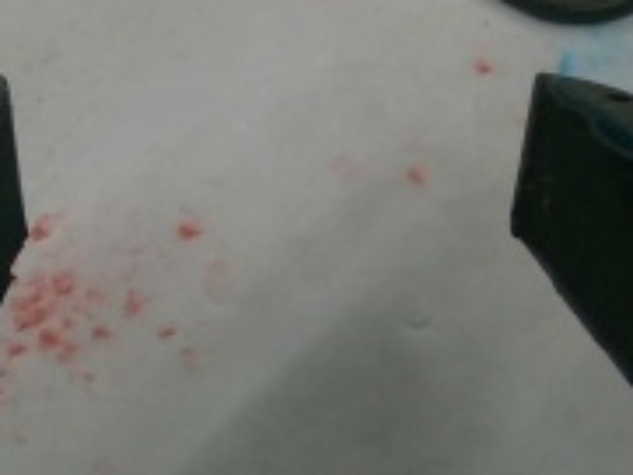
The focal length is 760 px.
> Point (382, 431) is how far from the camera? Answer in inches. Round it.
5 inches.
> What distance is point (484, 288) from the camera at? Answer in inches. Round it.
5 inches.
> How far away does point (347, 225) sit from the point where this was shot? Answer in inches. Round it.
6 inches.
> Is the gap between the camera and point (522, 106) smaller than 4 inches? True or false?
False.
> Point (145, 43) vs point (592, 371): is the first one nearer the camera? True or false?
False.
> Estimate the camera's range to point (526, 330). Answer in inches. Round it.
5 inches.
